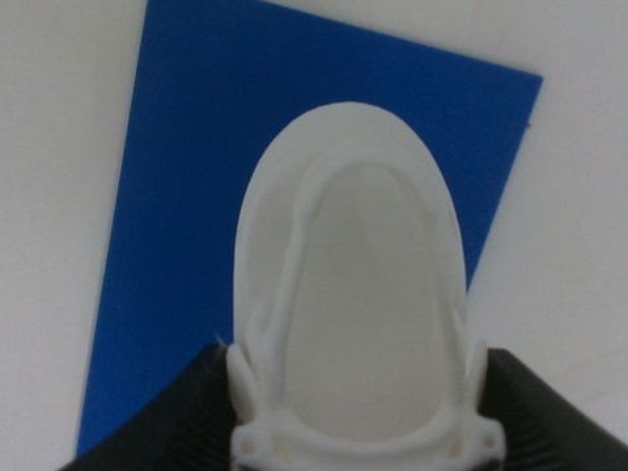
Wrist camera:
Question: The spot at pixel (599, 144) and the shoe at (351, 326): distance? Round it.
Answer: 9 cm.

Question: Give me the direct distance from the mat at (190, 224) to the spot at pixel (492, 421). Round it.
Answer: 10 cm.

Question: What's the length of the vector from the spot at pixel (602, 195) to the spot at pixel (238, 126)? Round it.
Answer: 10 cm.

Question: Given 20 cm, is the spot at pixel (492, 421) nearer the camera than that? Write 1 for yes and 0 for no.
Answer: 1

